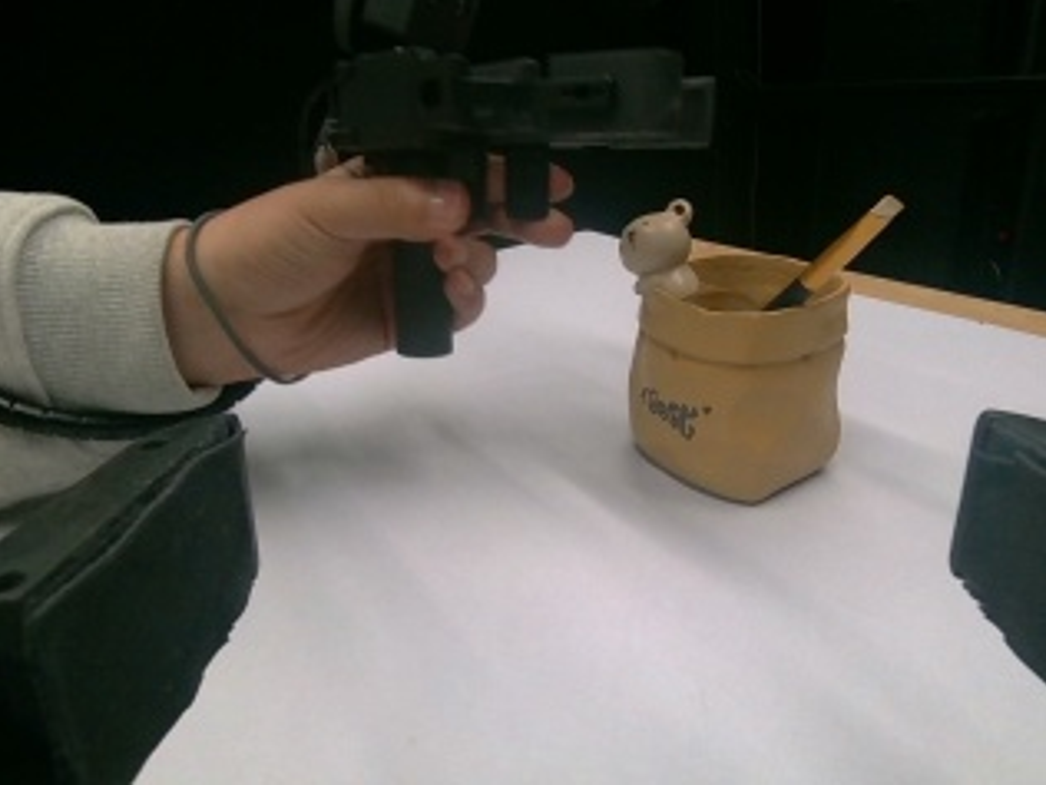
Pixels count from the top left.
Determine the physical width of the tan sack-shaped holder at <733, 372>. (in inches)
3.0in

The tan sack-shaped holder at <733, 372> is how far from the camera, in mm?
252mm

